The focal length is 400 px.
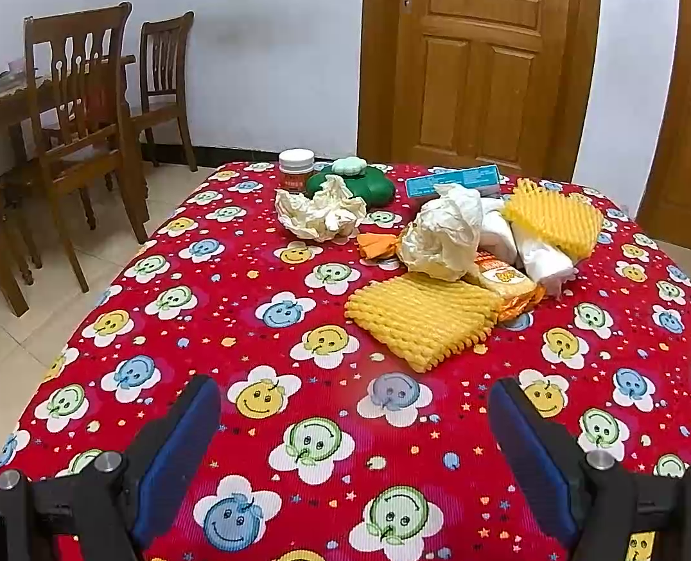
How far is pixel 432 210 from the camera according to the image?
246 millimetres

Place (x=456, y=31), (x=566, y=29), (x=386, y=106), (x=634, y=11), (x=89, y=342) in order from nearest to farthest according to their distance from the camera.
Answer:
(x=89, y=342), (x=634, y=11), (x=566, y=29), (x=456, y=31), (x=386, y=106)

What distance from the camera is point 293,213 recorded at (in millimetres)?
335

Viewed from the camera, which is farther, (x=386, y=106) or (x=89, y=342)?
(x=386, y=106)

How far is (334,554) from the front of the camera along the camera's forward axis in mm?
137

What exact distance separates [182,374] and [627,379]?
0.282 metres

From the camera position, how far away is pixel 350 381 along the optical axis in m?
0.218

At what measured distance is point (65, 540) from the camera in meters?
0.120

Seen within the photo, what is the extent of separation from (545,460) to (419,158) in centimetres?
194.8

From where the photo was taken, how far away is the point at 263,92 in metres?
1.763

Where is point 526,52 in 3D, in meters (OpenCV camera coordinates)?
(0.794, -1.005, 1.395)

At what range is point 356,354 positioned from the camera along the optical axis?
0.236 metres

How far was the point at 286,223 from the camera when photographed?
0.331 metres

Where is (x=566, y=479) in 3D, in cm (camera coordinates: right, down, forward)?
(4.5, 4.1, 6.4)

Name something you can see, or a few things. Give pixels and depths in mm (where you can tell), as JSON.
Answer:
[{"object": "white jar", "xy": [293, 169], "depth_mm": 424}, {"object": "crumpled white paper ball", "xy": [444, 233], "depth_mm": 243}, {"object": "yellow foam net", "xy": [422, 318]}, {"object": "orange snack wrapper", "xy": [509, 278], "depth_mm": 260}, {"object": "red smiley tablecloth", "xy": [335, 466], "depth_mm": 174}, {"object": "blue box", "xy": [462, 177]}]

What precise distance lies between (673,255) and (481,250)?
6.267 ft

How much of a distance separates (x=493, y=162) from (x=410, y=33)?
2.405 ft

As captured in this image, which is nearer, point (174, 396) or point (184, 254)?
point (174, 396)
